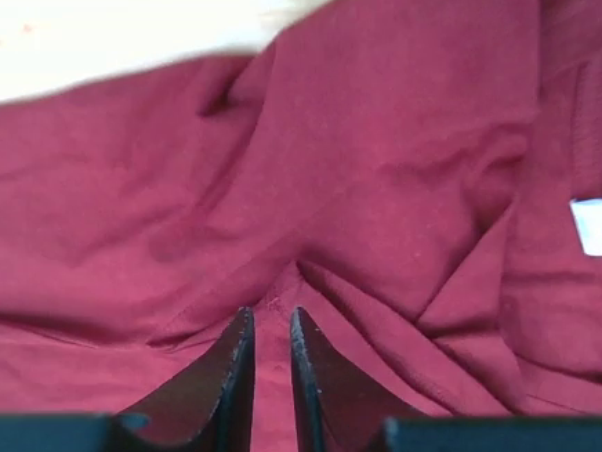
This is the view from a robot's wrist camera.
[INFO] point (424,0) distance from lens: 0.202 m.
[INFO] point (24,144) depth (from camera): 0.265 m.
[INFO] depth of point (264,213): 0.248 m.
